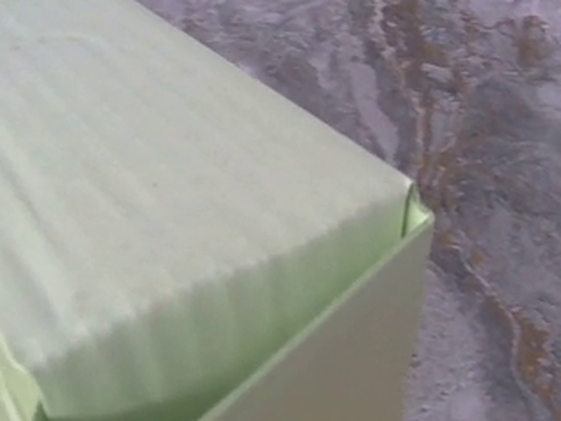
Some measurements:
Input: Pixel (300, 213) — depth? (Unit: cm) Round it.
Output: 6 cm
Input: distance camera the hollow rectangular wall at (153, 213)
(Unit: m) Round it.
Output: 0.06 m
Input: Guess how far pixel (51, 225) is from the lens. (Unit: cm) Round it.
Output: 6 cm
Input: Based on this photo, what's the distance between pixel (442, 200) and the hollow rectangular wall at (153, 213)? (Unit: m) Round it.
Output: 0.24 m
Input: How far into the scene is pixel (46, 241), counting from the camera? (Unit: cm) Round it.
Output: 6 cm
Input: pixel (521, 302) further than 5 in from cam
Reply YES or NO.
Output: YES
